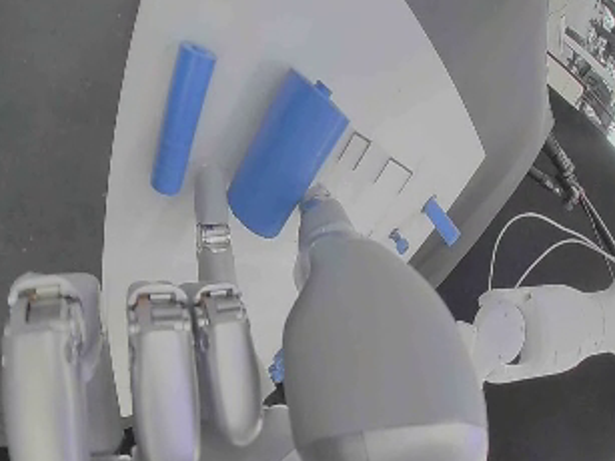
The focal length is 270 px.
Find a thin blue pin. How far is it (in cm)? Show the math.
Position in the image: (183, 119)
Endpoints: (162, 194), (199, 46)
Size in the image = sqrt((199 - 162)^2 + (194 - 46)^2) = 153 px
Real size ≈ 5.1 cm
Distance from the camera = focal length * real size / size in the image = 270 * 5.1 / 153 = 9.0 cm
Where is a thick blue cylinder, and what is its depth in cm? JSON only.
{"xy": [287, 151], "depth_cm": 11.2}
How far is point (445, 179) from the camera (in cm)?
26.7
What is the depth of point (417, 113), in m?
0.176
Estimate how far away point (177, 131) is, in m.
0.096
